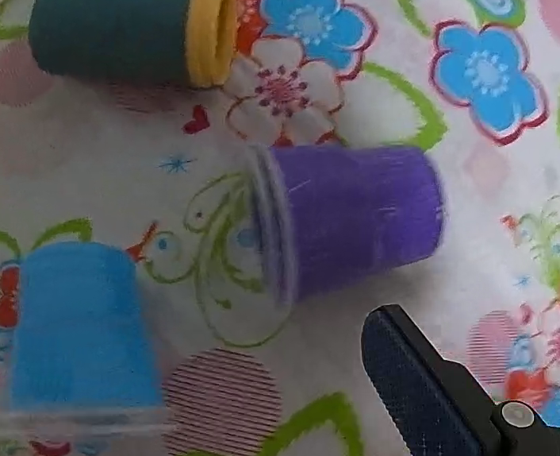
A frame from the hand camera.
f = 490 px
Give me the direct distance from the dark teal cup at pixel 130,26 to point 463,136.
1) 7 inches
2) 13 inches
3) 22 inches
1
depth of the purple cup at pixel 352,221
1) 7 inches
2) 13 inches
1
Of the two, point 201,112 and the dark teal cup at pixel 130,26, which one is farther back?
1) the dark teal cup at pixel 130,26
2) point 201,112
2
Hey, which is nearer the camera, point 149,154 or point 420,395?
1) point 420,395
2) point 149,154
1
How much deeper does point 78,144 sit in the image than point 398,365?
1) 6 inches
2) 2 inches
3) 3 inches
1
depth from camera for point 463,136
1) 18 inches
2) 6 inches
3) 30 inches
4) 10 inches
4
